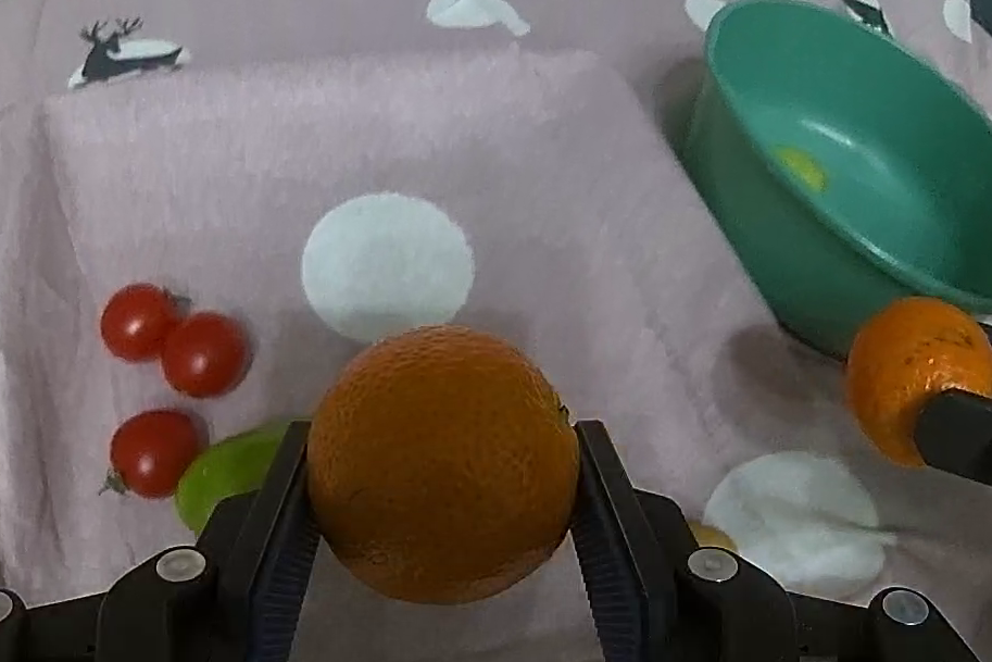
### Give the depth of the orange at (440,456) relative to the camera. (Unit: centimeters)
8.9 centimeters

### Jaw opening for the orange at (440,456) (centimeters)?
4.1 centimeters

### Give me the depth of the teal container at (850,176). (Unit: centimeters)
34.4 centimeters

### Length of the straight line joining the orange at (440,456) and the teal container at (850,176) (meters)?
0.358 meters

